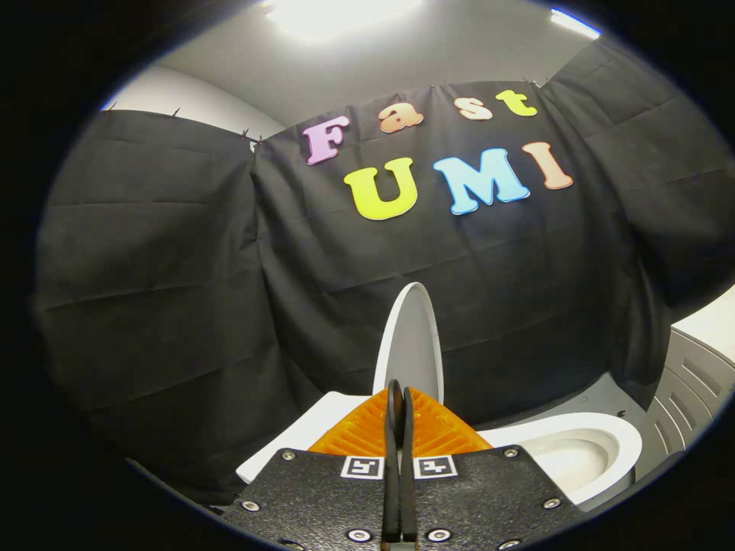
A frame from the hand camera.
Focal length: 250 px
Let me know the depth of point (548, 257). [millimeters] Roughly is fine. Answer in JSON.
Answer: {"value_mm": 831}
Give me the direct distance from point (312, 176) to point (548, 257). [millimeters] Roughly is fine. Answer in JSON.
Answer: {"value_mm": 1145}
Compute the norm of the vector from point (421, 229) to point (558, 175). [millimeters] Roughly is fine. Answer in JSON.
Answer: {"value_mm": 716}
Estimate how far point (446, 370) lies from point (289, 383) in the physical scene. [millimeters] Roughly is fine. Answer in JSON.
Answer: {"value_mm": 719}
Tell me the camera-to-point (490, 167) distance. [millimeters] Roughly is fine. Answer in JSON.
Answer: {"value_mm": 896}
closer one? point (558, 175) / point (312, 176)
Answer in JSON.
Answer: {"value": "point (558, 175)"}
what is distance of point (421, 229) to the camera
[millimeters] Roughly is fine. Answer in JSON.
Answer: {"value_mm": 984}
